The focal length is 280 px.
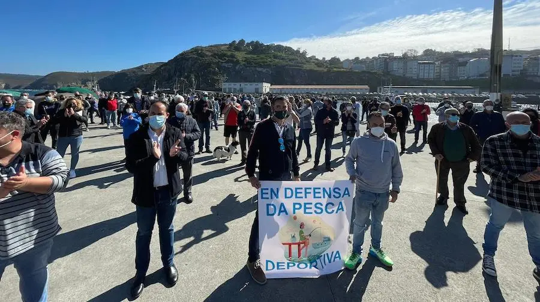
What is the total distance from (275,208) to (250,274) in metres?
0.77

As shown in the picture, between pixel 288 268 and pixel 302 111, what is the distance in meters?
5.84

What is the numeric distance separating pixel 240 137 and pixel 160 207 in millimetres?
5174

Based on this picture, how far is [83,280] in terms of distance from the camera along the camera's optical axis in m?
2.94

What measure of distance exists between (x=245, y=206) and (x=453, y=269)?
3081mm

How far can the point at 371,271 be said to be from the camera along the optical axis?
3141mm

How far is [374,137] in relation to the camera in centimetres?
317

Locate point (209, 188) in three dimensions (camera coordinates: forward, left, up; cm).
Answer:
(590, 126, -78)

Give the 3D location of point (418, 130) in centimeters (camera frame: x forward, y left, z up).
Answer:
(1119, -585, 80)

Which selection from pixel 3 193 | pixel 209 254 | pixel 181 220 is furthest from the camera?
pixel 181 220

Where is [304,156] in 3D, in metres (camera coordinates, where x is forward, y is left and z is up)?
(9.07, -1.10, -0.17)

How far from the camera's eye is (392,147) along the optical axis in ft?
10.4

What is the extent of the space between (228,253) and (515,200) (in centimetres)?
316

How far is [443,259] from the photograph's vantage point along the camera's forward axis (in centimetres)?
337

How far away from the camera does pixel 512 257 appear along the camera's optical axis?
343cm

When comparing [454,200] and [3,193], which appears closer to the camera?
[3,193]

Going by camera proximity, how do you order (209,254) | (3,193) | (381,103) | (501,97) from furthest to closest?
(501,97) > (381,103) > (209,254) > (3,193)

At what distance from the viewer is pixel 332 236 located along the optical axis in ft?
10.2

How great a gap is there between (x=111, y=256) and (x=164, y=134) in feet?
5.68

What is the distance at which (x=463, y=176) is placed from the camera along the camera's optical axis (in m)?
4.83

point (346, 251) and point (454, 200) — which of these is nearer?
point (346, 251)

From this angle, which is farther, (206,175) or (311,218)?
(206,175)

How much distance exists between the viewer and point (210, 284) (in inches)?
114
